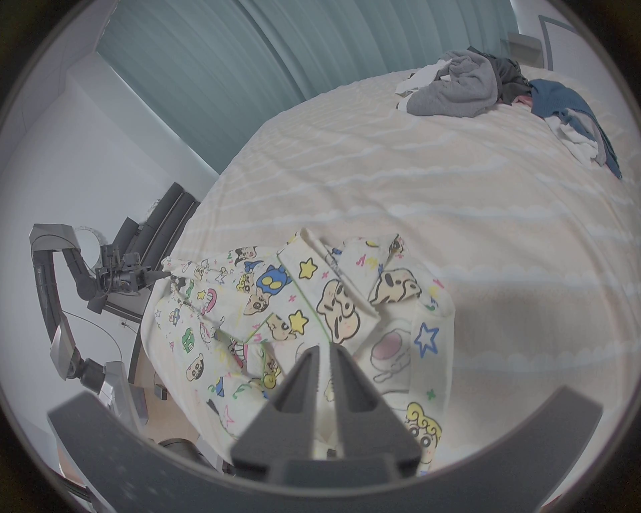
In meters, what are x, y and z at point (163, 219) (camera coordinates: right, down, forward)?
(-1.706, -0.403, 1.455)

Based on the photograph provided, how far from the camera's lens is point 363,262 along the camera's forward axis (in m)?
0.148

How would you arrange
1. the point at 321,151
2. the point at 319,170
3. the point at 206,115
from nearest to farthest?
the point at 319,170 < the point at 321,151 < the point at 206,115

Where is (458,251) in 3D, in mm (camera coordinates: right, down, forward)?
(135, -5, 141)

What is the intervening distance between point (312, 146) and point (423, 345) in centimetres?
45.9

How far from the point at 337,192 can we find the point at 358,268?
158mm

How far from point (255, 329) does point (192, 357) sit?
154 mm

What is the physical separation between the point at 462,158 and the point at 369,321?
0.259 m

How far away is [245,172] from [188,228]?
0.330 m

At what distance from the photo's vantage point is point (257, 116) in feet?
4.160

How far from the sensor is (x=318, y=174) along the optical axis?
313mm

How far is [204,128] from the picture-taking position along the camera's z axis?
138.9 centimetres

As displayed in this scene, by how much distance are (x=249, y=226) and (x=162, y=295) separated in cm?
33.5

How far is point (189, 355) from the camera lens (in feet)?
0.736

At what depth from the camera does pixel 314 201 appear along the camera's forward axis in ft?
0.907

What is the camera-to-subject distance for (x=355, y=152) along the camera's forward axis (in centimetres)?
29.7

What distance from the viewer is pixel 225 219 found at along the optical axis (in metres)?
0.415

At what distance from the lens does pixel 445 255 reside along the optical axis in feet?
0.480

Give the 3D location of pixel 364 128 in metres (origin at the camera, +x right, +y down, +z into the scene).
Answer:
(0.102, -0.293, 0.332)

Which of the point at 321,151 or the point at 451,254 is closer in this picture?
the point at 451,254

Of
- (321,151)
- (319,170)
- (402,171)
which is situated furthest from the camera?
(321,151)

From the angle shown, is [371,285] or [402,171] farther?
[402,171]

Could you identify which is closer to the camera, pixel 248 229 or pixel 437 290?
pixel 437 290
